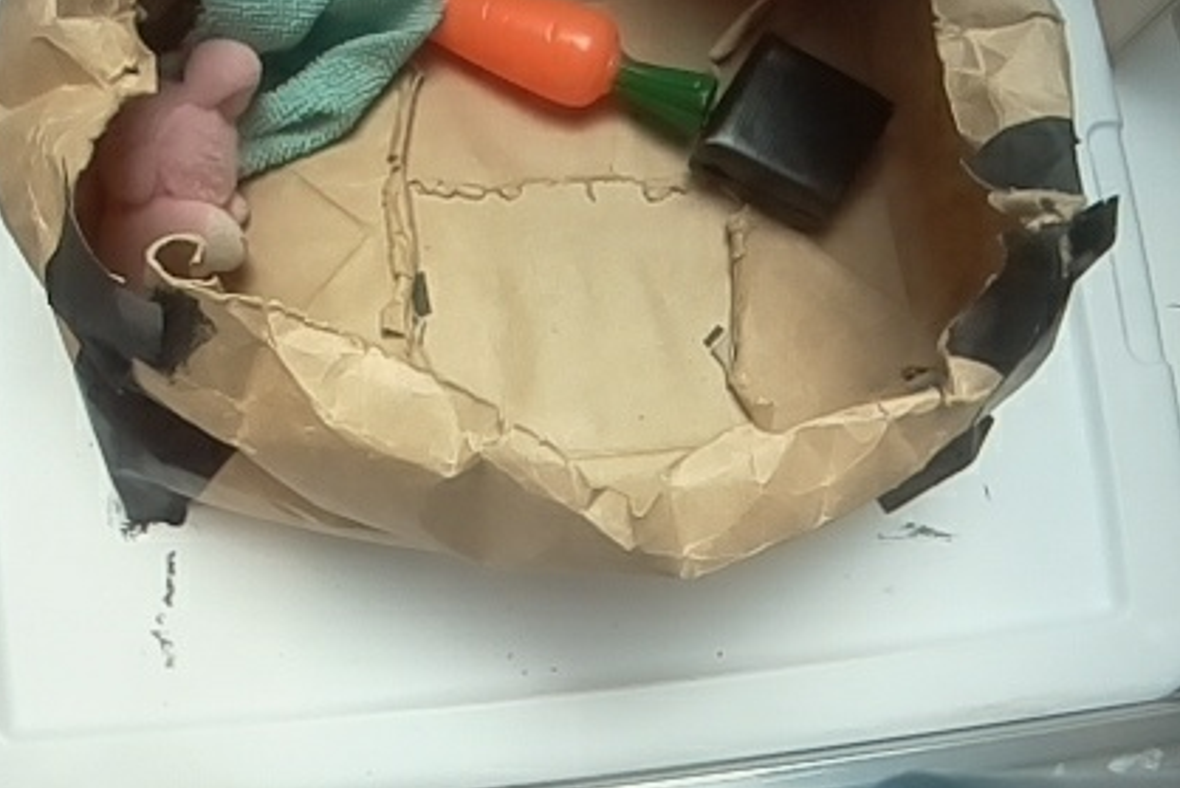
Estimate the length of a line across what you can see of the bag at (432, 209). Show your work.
Physical size ≈ 23.4 cm
Edges: (4, 209), (1110, 209)
Size in pixels = 1110 - 4 = 1106 px
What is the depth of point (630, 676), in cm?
29.3
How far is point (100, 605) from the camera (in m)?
0.299
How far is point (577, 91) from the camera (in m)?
0.289
